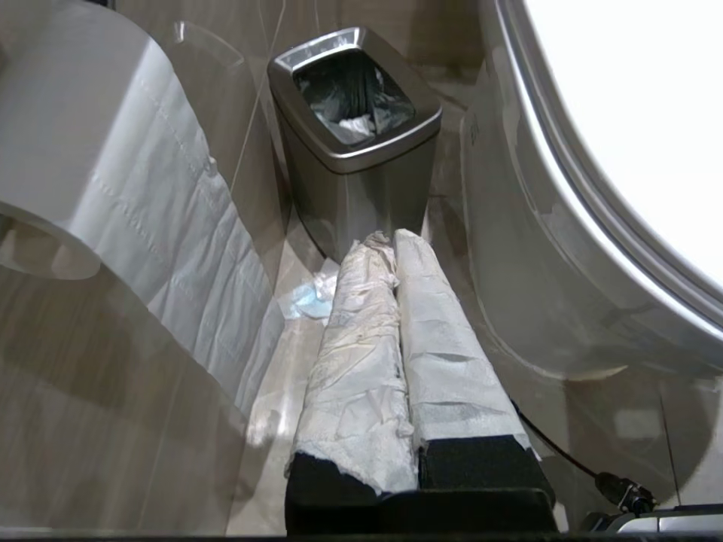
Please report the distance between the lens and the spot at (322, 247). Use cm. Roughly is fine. about 82 centimetres
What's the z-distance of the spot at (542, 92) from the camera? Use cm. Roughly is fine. about 43 centimetres
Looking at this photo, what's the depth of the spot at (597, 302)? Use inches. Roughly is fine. about 17 inches
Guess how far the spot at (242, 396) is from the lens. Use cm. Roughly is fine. about 40 centimetres
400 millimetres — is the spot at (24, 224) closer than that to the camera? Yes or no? yes
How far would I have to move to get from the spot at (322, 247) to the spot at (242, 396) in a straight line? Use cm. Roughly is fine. about 44 centimetres
